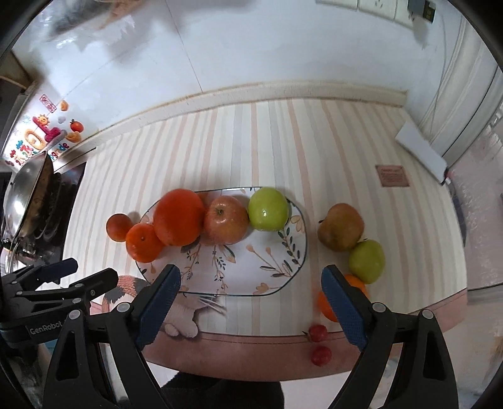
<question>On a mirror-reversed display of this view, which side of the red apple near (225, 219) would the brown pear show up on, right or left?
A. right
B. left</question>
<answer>B</answer>
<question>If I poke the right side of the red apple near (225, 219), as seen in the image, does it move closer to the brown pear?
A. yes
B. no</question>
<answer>B</answer>
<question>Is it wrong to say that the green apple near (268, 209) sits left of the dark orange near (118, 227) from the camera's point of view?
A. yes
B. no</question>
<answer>A</answer>
